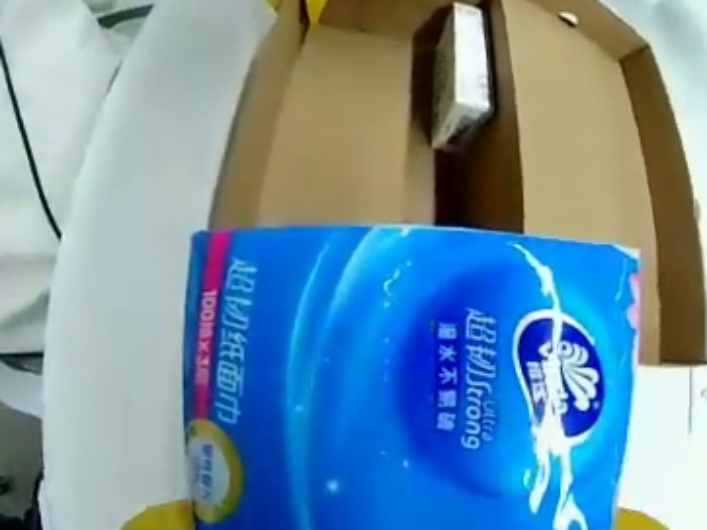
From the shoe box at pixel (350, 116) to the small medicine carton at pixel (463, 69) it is 10 centimetres.
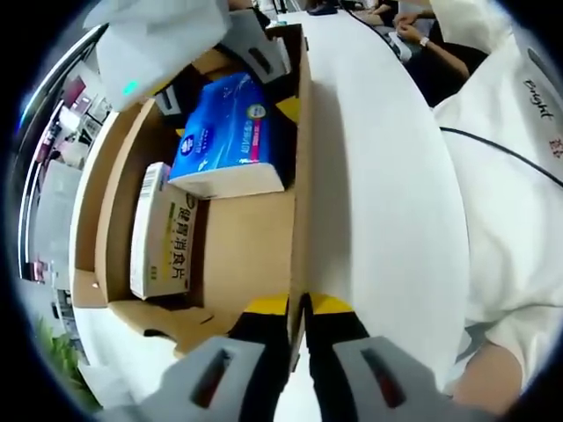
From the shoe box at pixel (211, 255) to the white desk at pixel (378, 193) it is 17 centimetres.
